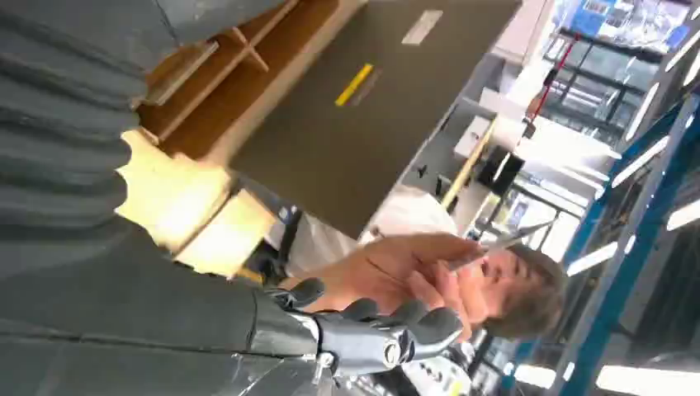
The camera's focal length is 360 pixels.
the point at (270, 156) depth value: 47.0 cm
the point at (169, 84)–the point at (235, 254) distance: 45.7 cm
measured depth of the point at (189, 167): 46.5 cm
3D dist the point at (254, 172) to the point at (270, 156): 3.0 cm
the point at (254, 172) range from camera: 47.0 cm
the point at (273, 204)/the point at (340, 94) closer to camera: the point at (340, 94)
